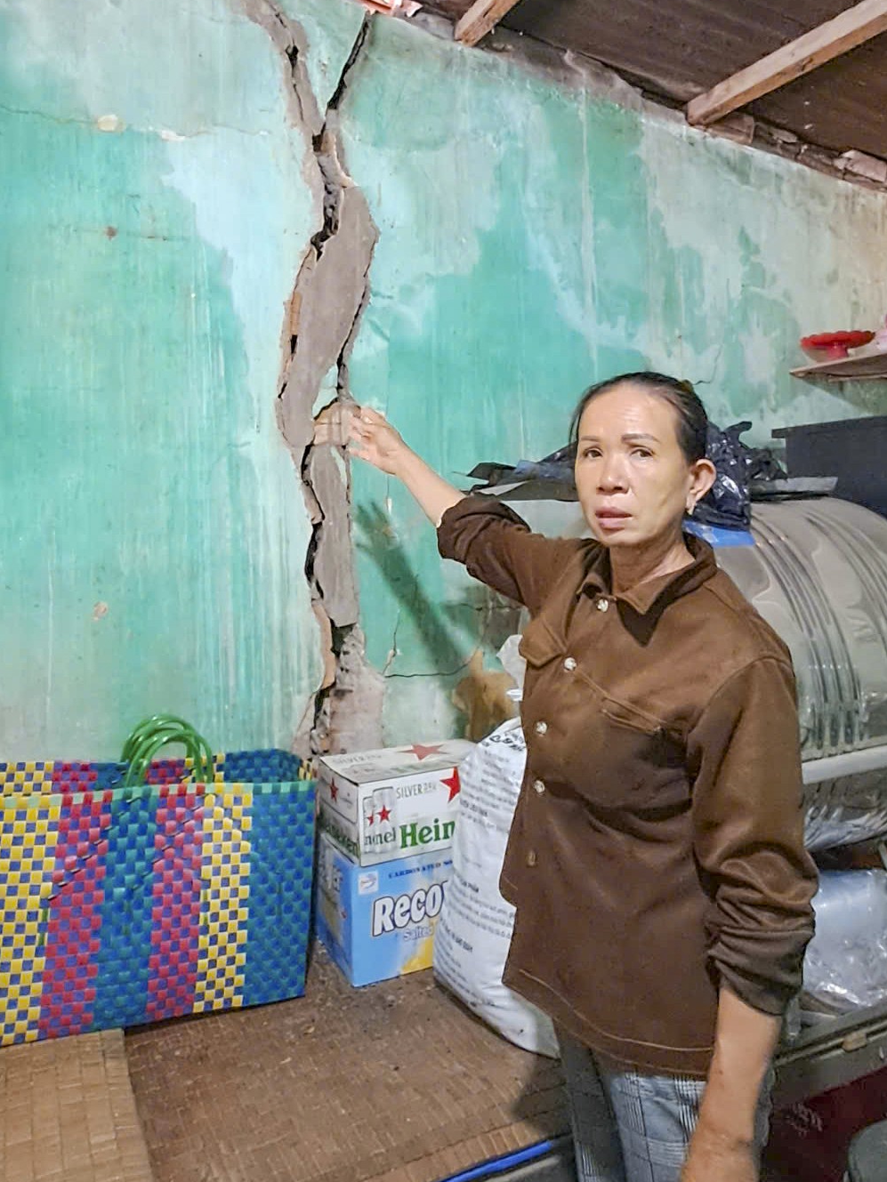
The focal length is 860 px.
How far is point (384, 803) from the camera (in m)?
1.834
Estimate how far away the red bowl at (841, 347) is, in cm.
289.6
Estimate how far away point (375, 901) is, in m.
1.825
